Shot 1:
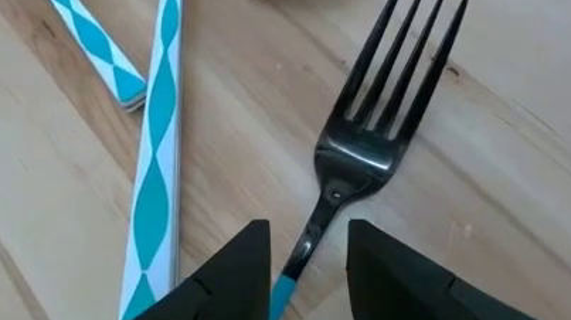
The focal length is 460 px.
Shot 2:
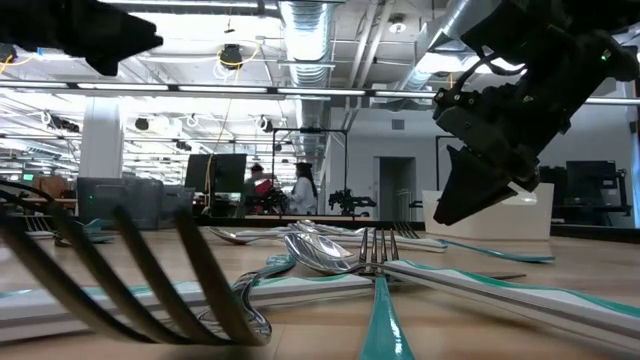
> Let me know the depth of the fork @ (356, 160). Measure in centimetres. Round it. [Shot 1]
14 cm
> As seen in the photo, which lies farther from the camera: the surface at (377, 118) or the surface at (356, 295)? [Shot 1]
The surface at (377, 118)
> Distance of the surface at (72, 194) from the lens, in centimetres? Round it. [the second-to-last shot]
15 cm
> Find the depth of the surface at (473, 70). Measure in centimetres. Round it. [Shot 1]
15 cm
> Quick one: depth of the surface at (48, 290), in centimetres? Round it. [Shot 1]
14 cm
